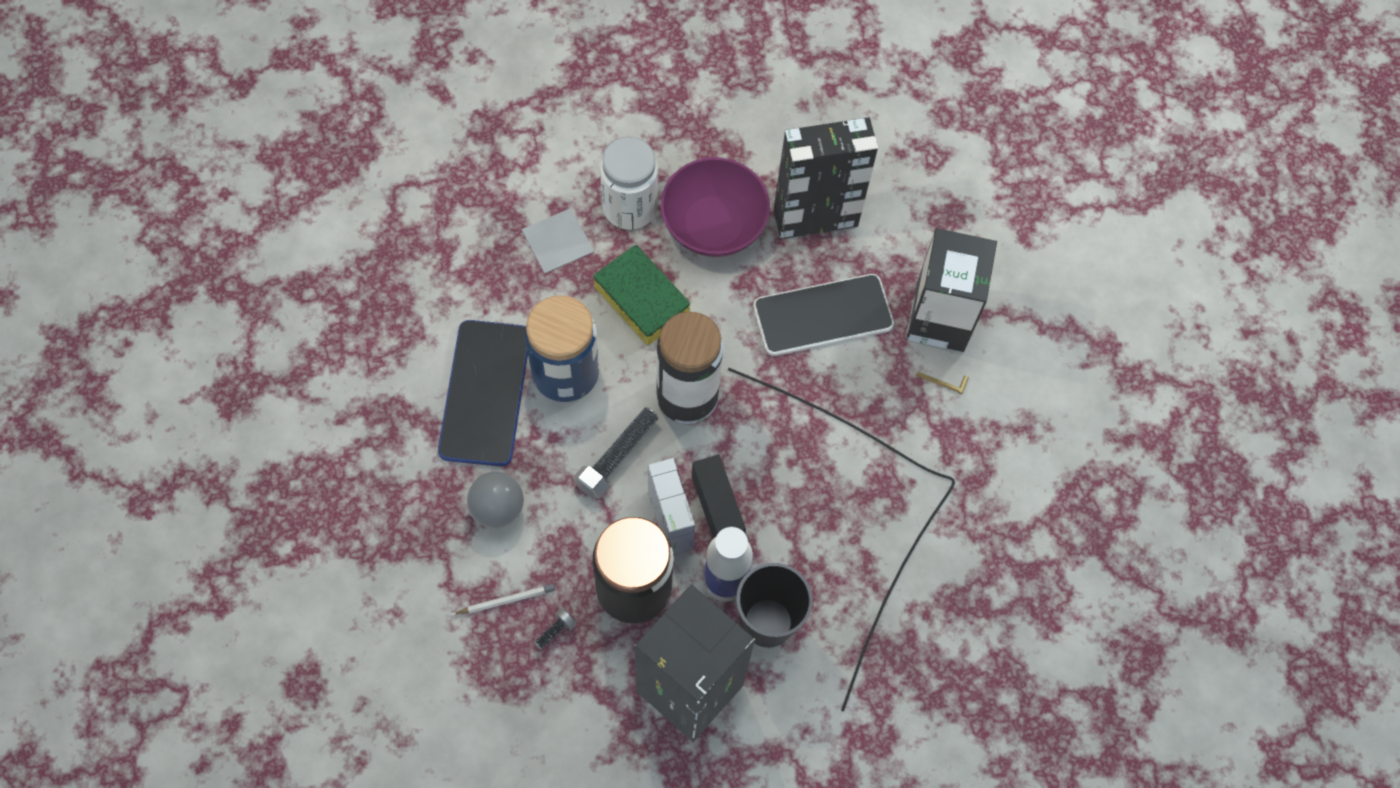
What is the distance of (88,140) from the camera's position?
178.3 centimetres

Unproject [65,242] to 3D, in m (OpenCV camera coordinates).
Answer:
(-0.685, -0.164, 1.735)

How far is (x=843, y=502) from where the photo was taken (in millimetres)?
1649

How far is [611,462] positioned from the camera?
1636mm

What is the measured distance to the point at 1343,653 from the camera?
1.605m

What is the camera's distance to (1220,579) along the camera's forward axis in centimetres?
163.0

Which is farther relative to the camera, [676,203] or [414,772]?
[676,203]

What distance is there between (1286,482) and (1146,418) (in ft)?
0.512

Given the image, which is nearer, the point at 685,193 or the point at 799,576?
the point at 799,576

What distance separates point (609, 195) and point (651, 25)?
27.3 cm

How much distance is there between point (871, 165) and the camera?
5.397 feet

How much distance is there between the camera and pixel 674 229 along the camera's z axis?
174.1cm

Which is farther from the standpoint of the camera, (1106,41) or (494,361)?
(1106,41)

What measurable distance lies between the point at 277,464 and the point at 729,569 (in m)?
0.489

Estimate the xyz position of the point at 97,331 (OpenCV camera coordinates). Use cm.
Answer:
(-63.6, -6.6, 169.7)

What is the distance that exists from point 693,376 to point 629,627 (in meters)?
0.259

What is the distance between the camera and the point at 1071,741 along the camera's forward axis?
1564 millimetres
